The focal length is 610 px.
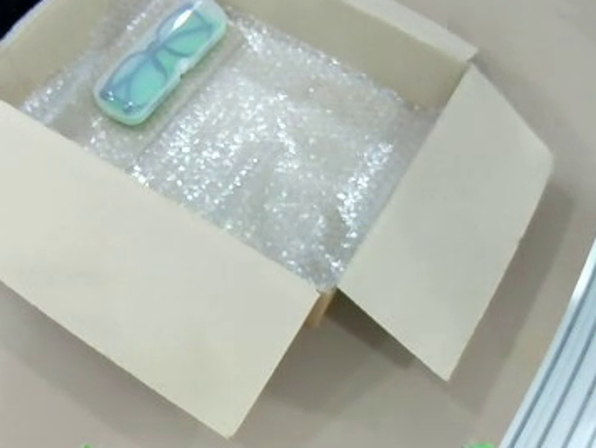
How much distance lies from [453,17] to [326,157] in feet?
0.850

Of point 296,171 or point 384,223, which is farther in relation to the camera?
point 296,171

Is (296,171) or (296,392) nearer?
(296,392)

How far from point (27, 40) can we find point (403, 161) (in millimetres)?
371

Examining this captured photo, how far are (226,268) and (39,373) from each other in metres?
0.204

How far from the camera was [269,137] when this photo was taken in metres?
0.575

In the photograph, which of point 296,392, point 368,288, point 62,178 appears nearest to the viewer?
point 368,288

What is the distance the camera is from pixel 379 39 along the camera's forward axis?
21.83 inches

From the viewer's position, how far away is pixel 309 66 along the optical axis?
0.608 m

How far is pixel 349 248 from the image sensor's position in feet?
1.725

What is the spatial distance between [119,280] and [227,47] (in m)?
0.293

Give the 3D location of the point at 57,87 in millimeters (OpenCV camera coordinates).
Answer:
(-239, -142, 569)

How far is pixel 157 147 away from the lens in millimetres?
565

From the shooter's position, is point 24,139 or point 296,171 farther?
point 296,171

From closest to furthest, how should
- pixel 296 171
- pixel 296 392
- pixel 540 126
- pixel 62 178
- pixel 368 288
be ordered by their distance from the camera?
1. pixel 368 288
2. pixel 62 178
3. pixel 296 392
4. pixel 296 171
5. pixel 540 126

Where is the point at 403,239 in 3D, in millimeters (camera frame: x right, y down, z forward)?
(78, 11, 442)

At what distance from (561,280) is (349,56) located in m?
0.300

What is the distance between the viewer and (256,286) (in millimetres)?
425

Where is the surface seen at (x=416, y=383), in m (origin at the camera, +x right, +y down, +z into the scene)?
(0.103, 0.135, 0.500)

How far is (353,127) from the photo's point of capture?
1.914 feet

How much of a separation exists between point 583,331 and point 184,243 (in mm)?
510

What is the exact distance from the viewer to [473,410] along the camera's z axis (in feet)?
1.619

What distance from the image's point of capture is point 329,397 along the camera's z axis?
49.1 cm
